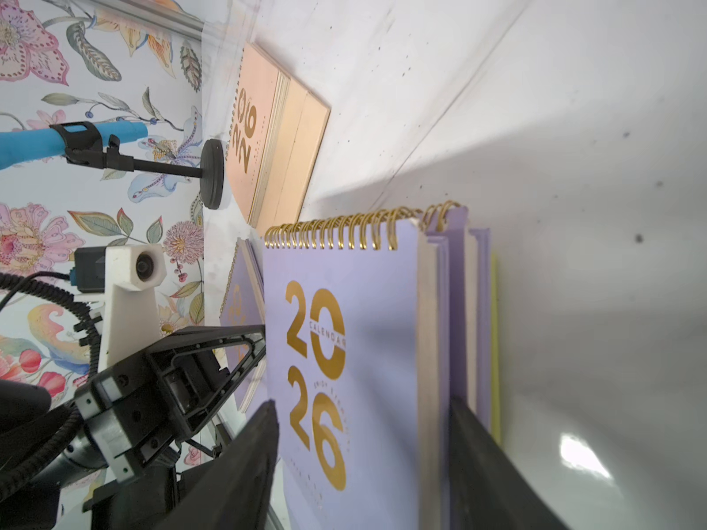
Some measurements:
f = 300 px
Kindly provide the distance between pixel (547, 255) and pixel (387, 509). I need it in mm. Straight-line distance, pixel (547, 255) to pixel (387, 509): 94 millimeters.
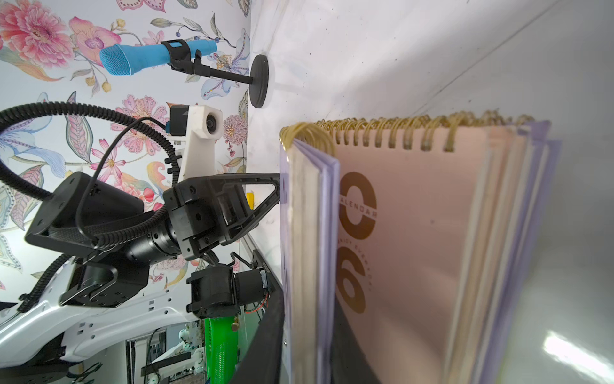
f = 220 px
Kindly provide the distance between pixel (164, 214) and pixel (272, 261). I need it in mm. Straight-line distance, pixel (164, 214) to pixel (272, 261): 282 millimeters.
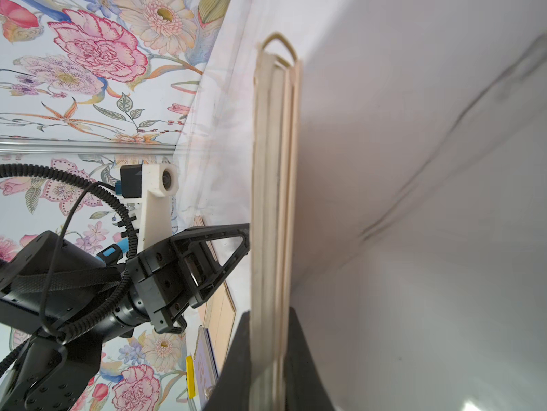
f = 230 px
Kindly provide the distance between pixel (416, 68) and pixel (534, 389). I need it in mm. Straight-line distance, pixel (416, 68) to pixel (534, 389): 114 millimeters.
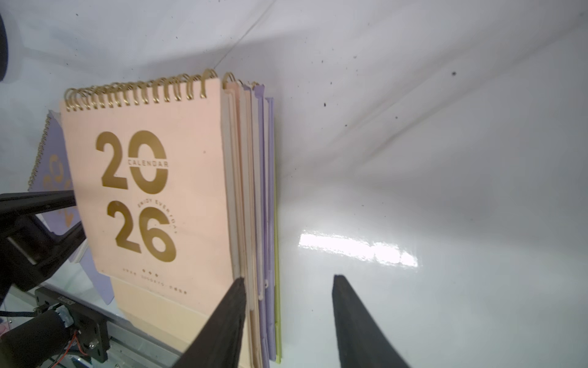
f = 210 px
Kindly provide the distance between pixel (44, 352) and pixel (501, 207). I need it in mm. Straight-line distance, pixel (44, 352) to pixel (501, 207): 559 millimeters.
